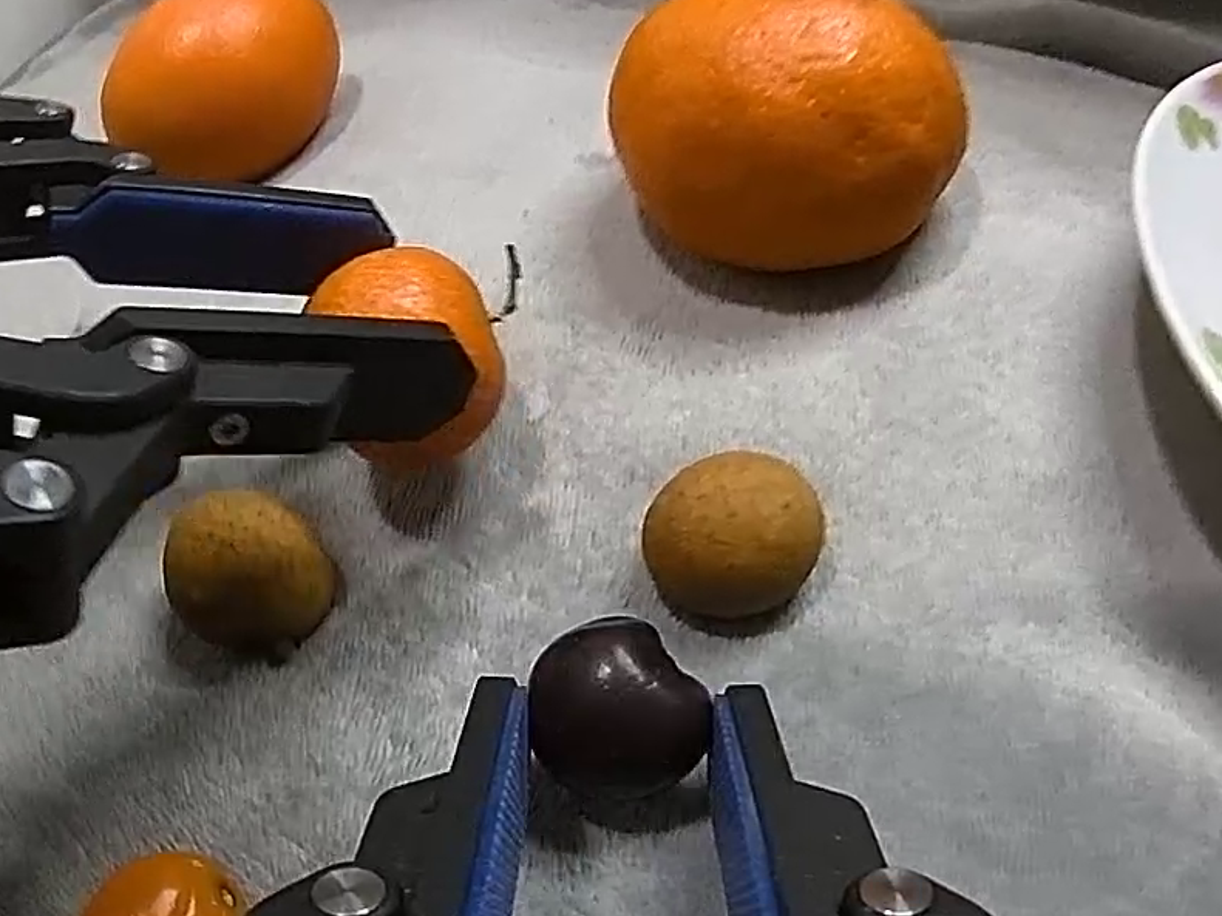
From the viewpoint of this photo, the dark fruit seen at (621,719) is 113 mm away.
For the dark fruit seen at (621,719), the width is 21 mm.
